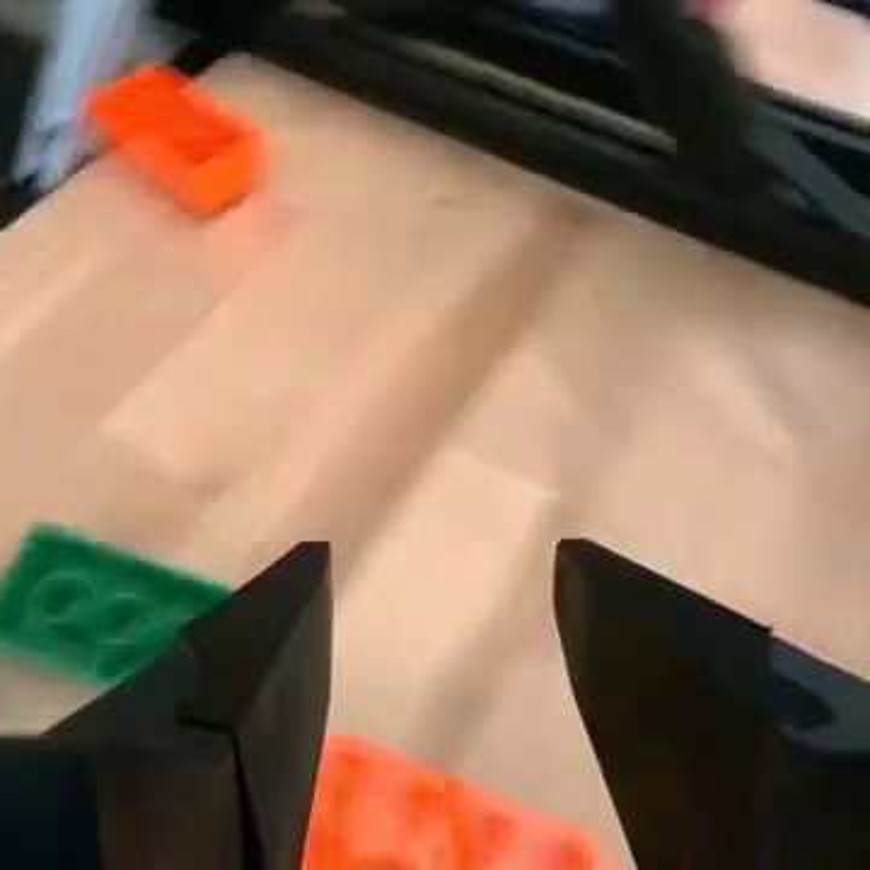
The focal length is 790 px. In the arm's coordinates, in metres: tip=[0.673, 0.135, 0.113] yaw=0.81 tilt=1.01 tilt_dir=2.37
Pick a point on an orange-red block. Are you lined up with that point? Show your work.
Orange-red block: at (426, 810)
Spot straight below the gripper: (413, 753)
Gap right in the picture ≈ 0.003 m
Gap up in the picture ≈ -0.013 m
Picture right, in the arm's axes = (cos(yaw), sin(yaw)) = (cos(0.81), sin(0.81)) = (0.689, 0.724)
Picture up, in the arm's axes = (-sin(yaw), cos(yaw)) = (-0.724, 0.689)
Move = gap right × picture right + gap up × picture up = 0.003 × (0.689, 0.724) + (-0.013) × (-0.724, 0.689) = (0.011, -0.007) m
New position = tip + move = (0.673, 0.135) + (0.011, -0.007) = (0.684, 0.128) m
Distance to move = √(0.011² + (-0.007)²) = 0.013 m
Lined up (within 0.02 m)? 0.013 < 0.02, so yes
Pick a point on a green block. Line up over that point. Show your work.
Green block: at (97, 602)
Spot straight below the gripper: (413, 753)
Gap right in the picture ≈ -0.077 m
Gap up in the picture ≈ 0.032 m
Picture right, in the arm's axes = (cos(yaw), sin(yaw)) = (cos(0.81), sin(0.81)) = (0.689, 0.724)
Picture up, in the arm's axes = (-sin(yaw), cos(yaw)) = (-0.724, 0.689)
Move = gap right × picture right + gap up × picture up = -0.077 × (0.689, 0.724) + 0.032 × (-0.724, 0.689) = (-0.076, -0.034) m
New position = tip + move = (0.673, 0.135) + (-0.076, -0.034) = (0.597, 0.101) m
Distance to move = √((-0.076)² + (-0.034)²) = 0.083 m
Lined up to begin with (within 0.02 m)? 0.083 ≥ 0.02, so no
